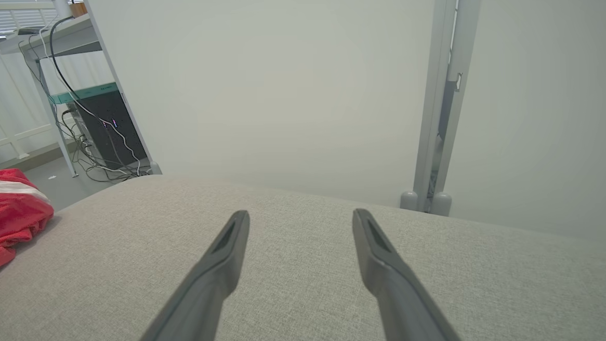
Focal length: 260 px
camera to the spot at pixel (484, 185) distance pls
0.561 m

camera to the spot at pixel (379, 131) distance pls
0.600 m

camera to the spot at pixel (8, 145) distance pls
2.005 m

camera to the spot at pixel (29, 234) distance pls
0.354 m

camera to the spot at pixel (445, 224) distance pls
0.324 m

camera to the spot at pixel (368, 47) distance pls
0.539 m

